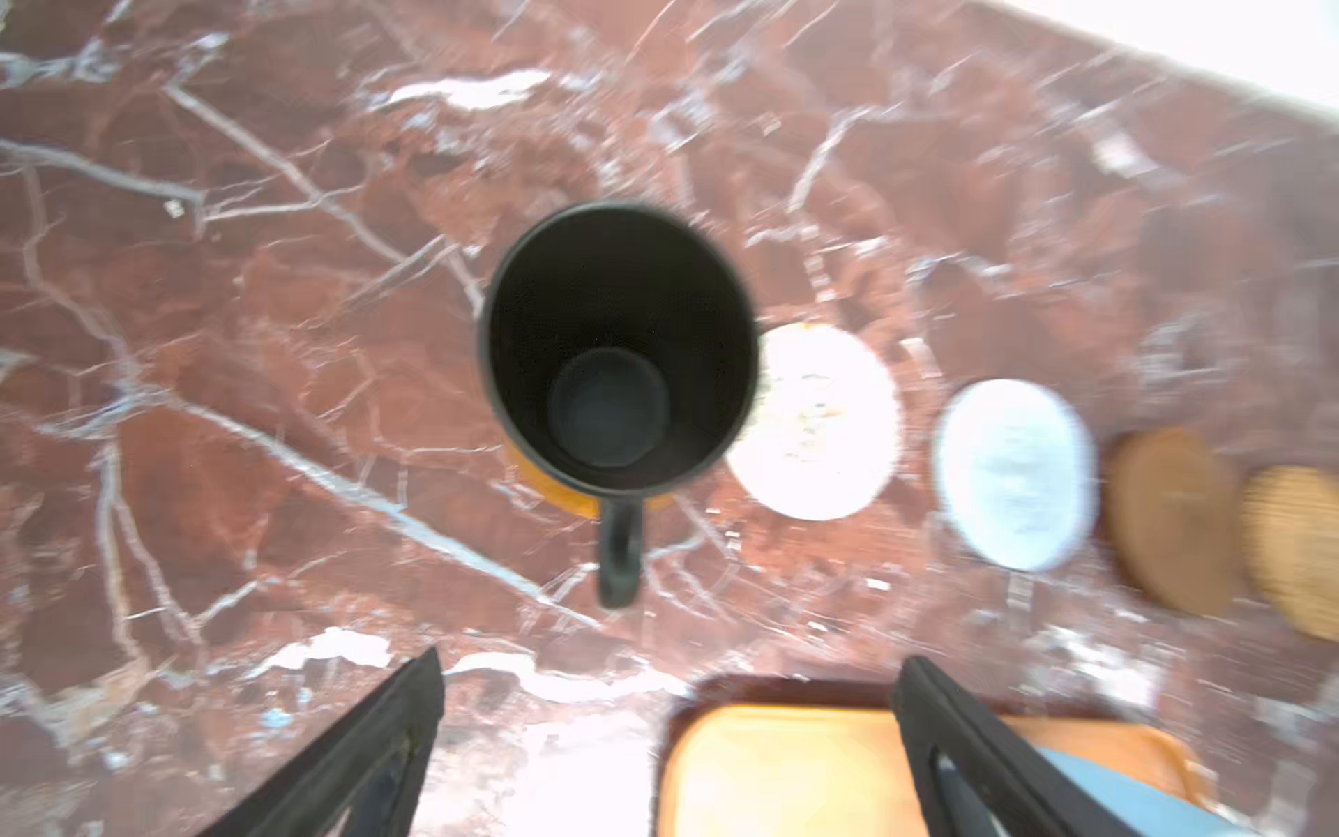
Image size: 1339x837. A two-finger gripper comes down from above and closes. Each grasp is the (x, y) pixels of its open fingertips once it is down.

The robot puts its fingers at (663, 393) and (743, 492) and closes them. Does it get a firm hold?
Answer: Yes

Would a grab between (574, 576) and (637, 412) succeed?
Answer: Yes

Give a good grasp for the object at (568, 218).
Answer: [[496, 462], [746, 437]]

